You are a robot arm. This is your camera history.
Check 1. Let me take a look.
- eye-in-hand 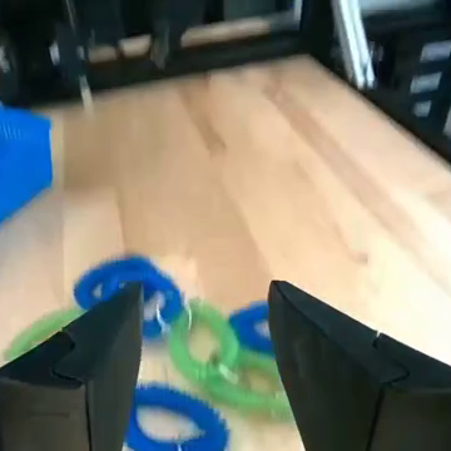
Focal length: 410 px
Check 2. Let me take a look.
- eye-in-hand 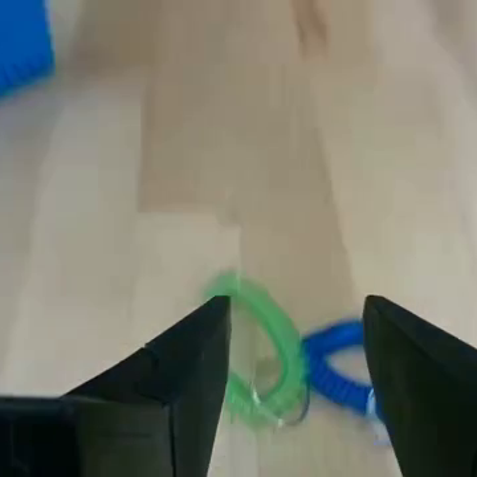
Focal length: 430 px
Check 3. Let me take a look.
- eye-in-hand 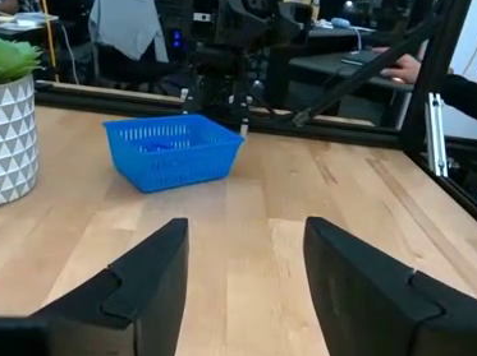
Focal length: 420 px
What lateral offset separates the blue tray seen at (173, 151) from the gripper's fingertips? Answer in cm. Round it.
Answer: Compared with the fingertips, the blue tray seen at (173, 151) sits off to the side by 6 centimetres to the left.
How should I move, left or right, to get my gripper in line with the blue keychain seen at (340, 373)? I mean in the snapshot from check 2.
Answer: Relative to the gripper, the blue keychain seen at (340, 373) is on the right.
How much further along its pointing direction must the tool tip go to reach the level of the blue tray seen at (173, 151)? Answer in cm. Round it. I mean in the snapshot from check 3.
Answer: Projected onto the approach axis, the distance from the fingertips to the blue tray seen at (173, 151) comes to 37 centimetres.
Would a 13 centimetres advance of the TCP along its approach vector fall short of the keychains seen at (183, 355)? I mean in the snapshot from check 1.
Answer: no
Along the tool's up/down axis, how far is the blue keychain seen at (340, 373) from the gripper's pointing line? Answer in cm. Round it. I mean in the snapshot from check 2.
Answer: In the gripper frame, the blue keychain seen at (340, 373)'s up/down displacement from the approach line is 5 centimetres down.
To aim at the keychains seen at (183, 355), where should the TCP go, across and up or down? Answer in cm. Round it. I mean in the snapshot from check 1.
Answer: The lateral and vertical move bringing the gripper in line with the keychains seen at (183, 355) is 0 centimetres to the left and 9 centimetres down.
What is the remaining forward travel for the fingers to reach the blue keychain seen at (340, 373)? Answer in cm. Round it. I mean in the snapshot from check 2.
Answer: The along-axis distance from the fingertips to the blue keychain seen at (340, 373) works out to 4 centimetres.
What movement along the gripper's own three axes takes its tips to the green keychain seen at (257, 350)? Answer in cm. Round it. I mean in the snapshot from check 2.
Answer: To bring the fingertips to the green keychain seen at (257, 350), the gripper must move 1 centimetre to the left, 4 centimetres down and 5 centimetres forward.
